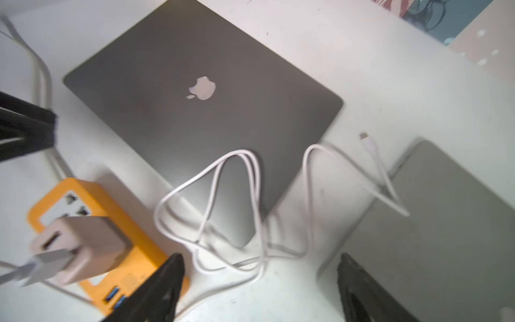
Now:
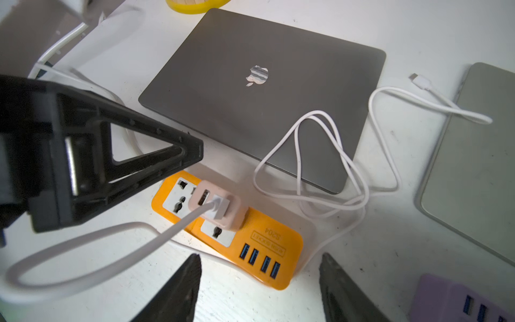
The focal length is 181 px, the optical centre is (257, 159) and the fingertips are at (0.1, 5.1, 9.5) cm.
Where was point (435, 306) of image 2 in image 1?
out of view
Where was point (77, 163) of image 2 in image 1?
out of view
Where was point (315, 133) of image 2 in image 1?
[239, 174]
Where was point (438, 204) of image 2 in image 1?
[335, 287]
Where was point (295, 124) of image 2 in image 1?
[220, 158]
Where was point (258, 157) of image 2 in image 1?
[172, 185]
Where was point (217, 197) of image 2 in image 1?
[66, 245]
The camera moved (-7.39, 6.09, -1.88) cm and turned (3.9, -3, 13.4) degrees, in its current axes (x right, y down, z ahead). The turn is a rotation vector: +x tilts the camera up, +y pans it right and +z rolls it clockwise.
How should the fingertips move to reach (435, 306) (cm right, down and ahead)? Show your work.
Same point in image 1: out of view, so can't triangulate
Depth by eye ≈ 15.3 cm
Right of the camera ≈ 15.1 cm
Down from the camera ≈ 11.6 cm
From the fingertips = (right, down, depth) − fingertips = (15.1, 11.6, 15.3) − (0.1, 5.1, 9.5) = (15.0, 6.5, 5.8) cm
Between the fingers? no
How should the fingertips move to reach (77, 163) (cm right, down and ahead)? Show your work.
Same point in image 1: out of view, so can't triangulate
Depth by eye ≈ 8.4 cm
Right of the camera = (x − centre x) × depth / focal length = (77 − 257) × 8.4 / 181 = -8.4 cm
Down from the camera = (y − centre y) × depth / focal length = (163 − 159) × 8.4 / 181 = 0.2 cm
From the fingertips = (right, down, depth) − fingertips = (-8.4, 0.2, 8.4) − (0.1, 5.1, 9.5) = (-8.5, -4.9, -1.1) cm
Between the fingers? no
